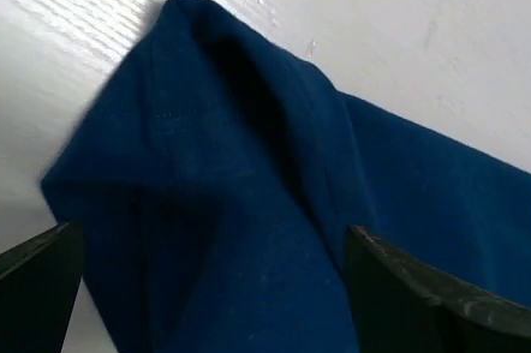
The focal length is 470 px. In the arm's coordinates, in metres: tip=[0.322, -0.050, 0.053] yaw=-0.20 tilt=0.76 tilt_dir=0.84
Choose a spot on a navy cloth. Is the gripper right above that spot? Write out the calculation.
Navy cloth: at (216, 173)
Going straight down, the gripper lands at: (172, 203)
Offset right in the image ≈ 0.018 m
Offset up in the image ≈ 0.011 m
Image right, in the arm's axes = (cos(yaw), sin(yaw)) = (cos(-0.20), sin(-0.20)) = (0.980, -0.199)
Image up, in the arm's axes = (-sin(yaw), cos(yaw)) = (0.199, 0.980)
Move = offset right * image right + offset up * image up = 0.018 * (0.980, -0.199) + 0.011 * (0.199, 0.980) = (0.020, 0.007) m
New position = tip + move = (0.322, -0.050) + (0.020, 0.007) = (0.342, -0.043) m
Length of the move = sqrt(0.020^2 + 0.007^2) = 0.021 m
Lined up (within 0.02 m)? 0.021 >= 0.02, so no
